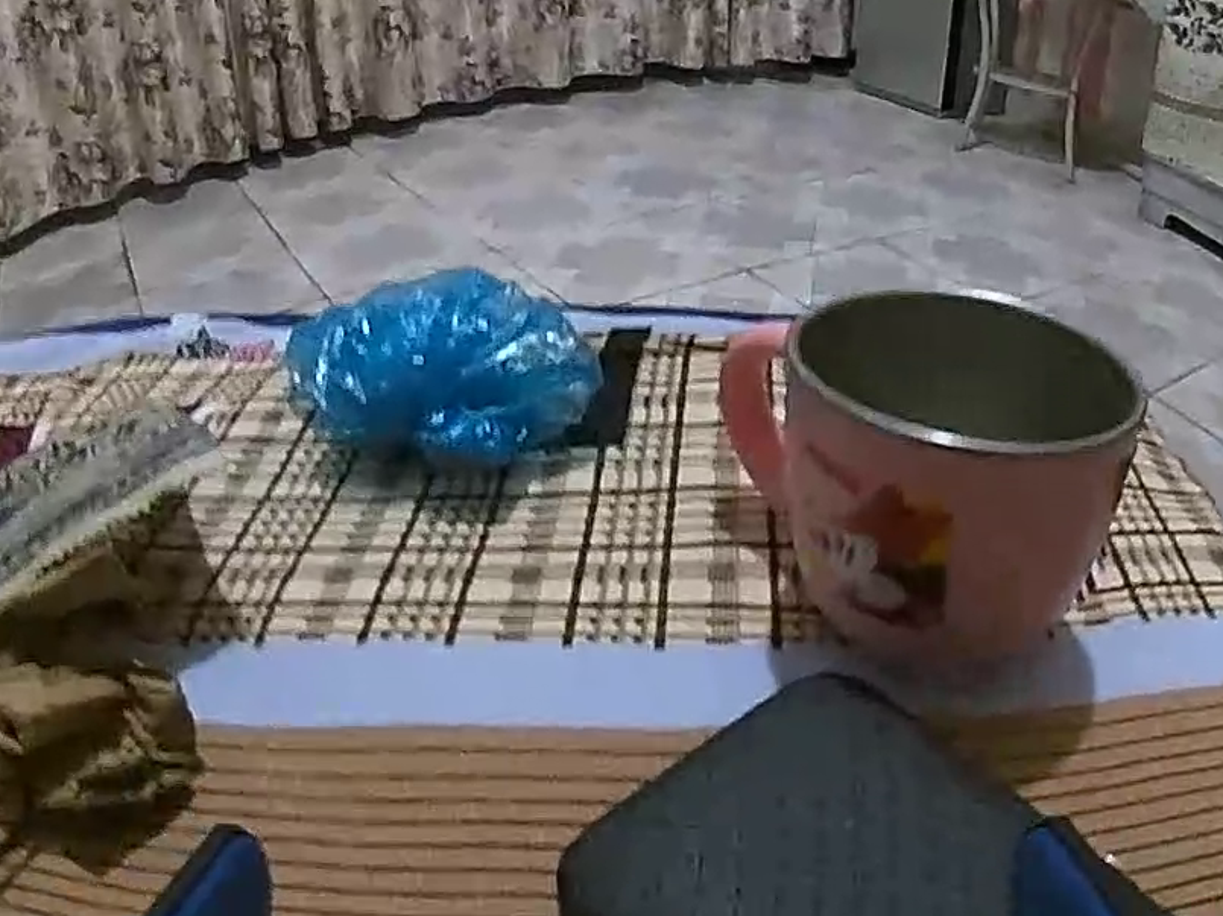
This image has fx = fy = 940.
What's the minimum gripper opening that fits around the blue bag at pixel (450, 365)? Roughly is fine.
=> Around 0.08 meters, I'd say.
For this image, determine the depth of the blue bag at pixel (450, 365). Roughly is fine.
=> Roughly 0.26 meters.
